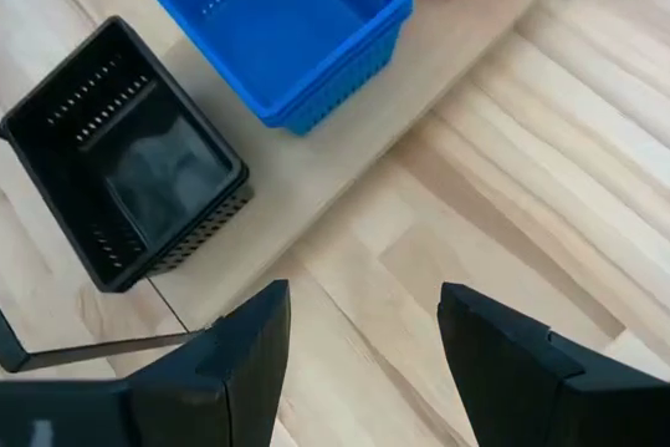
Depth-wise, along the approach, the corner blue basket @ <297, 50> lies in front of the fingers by 0.245 m.
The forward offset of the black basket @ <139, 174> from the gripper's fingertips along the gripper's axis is 0.213 m.
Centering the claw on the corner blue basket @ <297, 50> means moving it 0.037 m to the left and 0.075 m up.
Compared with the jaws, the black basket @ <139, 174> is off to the left.
